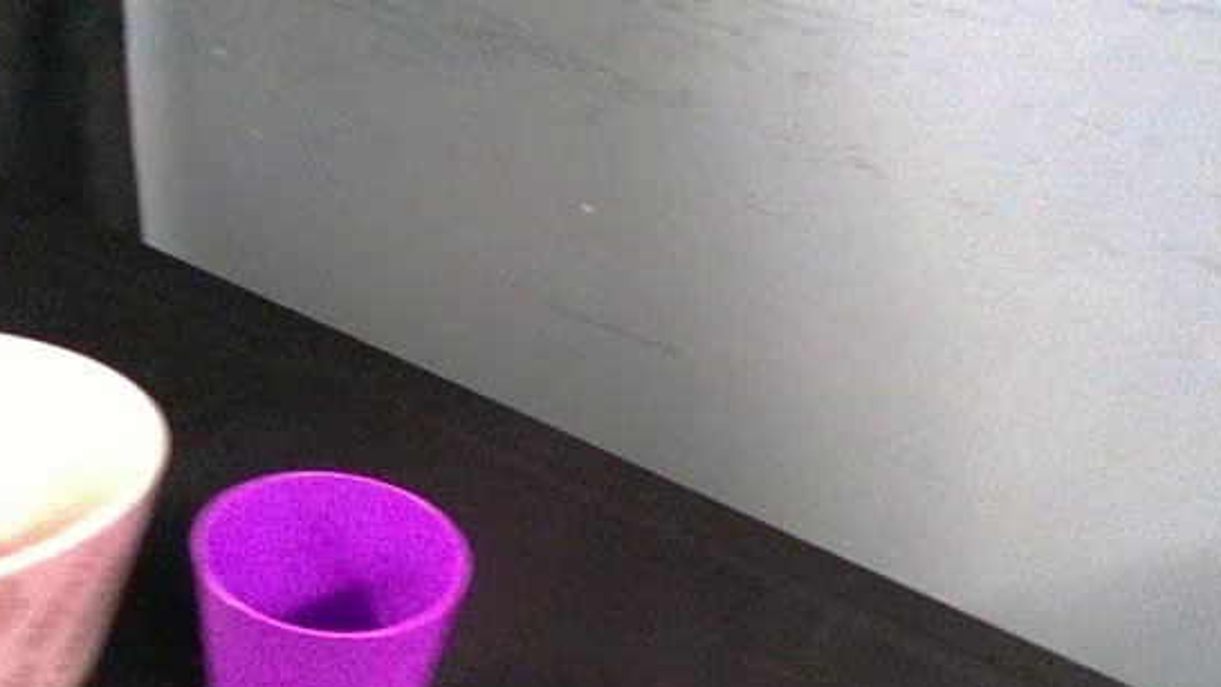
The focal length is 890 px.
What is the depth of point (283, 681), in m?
0.192
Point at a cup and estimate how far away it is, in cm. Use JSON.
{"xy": [331, 578], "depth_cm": 24.7}
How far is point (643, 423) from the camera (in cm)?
77.1
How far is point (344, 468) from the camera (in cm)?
39.7
